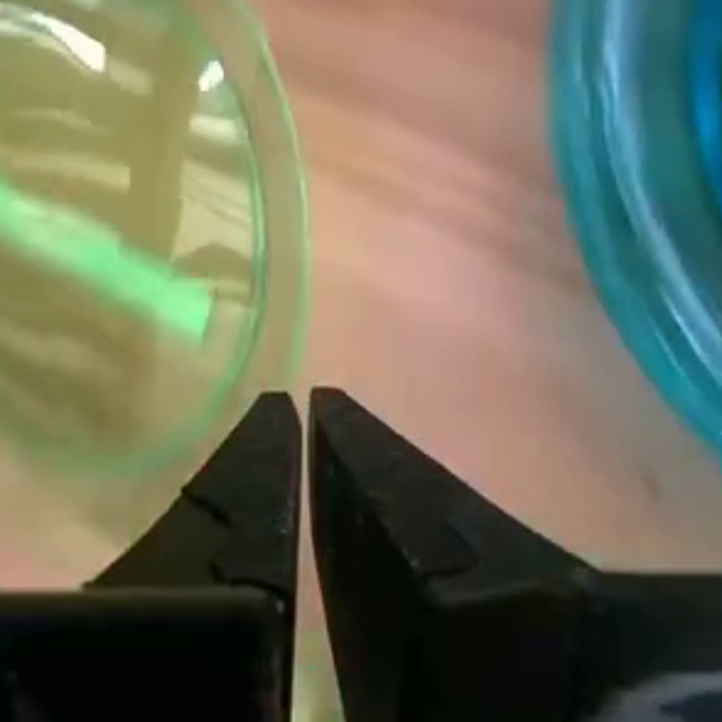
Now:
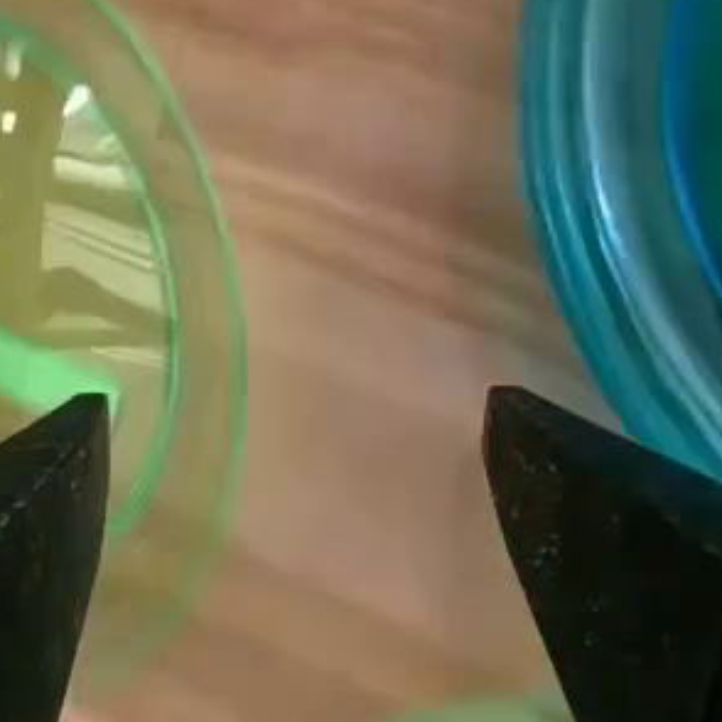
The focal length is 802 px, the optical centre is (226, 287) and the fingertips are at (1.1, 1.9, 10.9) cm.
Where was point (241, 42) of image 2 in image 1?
[332, 3]
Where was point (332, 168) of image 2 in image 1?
[400, 112]
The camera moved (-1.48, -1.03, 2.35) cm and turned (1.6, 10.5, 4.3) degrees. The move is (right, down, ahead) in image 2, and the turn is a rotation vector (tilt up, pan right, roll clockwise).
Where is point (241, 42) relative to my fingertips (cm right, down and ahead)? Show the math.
Same point in image 1: (332, 3)
Lens distortion: small
Without the rotation = (332, 3) rotated by (-1.6, -10.5, -4.3) degrees = (164, 28)
Parallax in x = 164 - 241 = -77 px
Pixels from centre = 164 - 226 = -62 px
Depth = (focal length · move right - pixels from centre · move ahead) / parallax = (802 · (-1.48) - (-62) · 2.35) / (-77) = (-1186.96 - (-145.7)) / (-77) = -1041.26 / (-77) = 13.5 cm
Right of the camera = (x - centre x) · depth / focal length = (241 - 226) · 13.5 / 802 = 0.3 cm
Down from the camera = (y - centre y) · depth / focal length = (42 - 287) · 13.5 / 802 = -4.1 cm
From the fingertips = (right, down, depth) - fingertips = (0.3, -4.1, 13.5) - (1.1, 1.9, 10.9) = (-0.8, -6.0, 2.6) cm
Between the fingers? no
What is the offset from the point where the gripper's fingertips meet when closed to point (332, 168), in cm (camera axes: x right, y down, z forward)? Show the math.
Same point in image 1: (400, 112)
Lens distortion: small
Without the rotation = (400, 112) rotated by (-1.6, -10.5, -4.3) degrees = (238, 132)
Parallax in x = 238 - 332 = -94 px
Pixels from centre = 238 - 226 = 12 px
Depth = (focal length · move right - pixels from centre · move ahead) / parallax = (802 · (-1.48) - 12 · 2.35) / (-94) = (-1186.96 - 28.2) / (-94) = -1215.16 / (-94) = 12.9 cm
Right of the camera = (x - centre x) · depth / focal length = (332 - 226) · 12.9 / 802 = 1.7 cm
Down from the camera = (y - centre y) · depth / focal length = (168 - 287) · 12.9 / 802 = -1.9 cm
From the fingertips = (right, down, depth) - fingertips = (1.7, -1.9, 12.9) - (1.1, 1.9, 10.9) = (0.6, -3.8, 2.0) cm
Between the fingers? no
